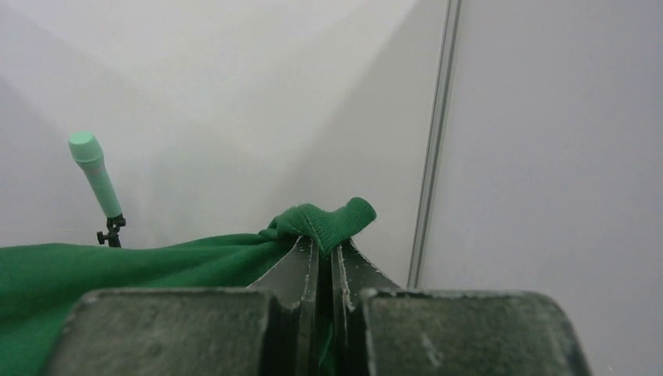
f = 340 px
What's the depth to pixel (427,59)?
A) 1401 millimeters
B) 764 millimeters
Answer:
B)
Find the distance between pixel (46,189) and the camera.
A) 800 millimeters
B) 1680 millimeters
Answer:
A)
what is distance of pixel (407,255) to the camera
A) 137 millimeters
B) 927 millimeters
C) 259 millimeters
D) 491 millimeters
Answer:
B)
Of pixel (609,345) and pixel (557,241), is the latter farther from the camera?
A) No
B) Yes
Answer:
B)
What's the depth of pixel (362,175) in this frame?
A) 843 millimeters
B) 545 millimeters
C) 2021 millimeters
D) 1306 millimeters
Answer:
A)
Give me the range from the camera to pixel (276,52).
A) 739 millimeters
B) 1204 millimeters
Answer:
A)
Please estimate how far pixel (46,189) lies from pixel (276,52).
A) 437 millimeters
B) 929 millimeters
C) 637 millimeters
Answer:
C)
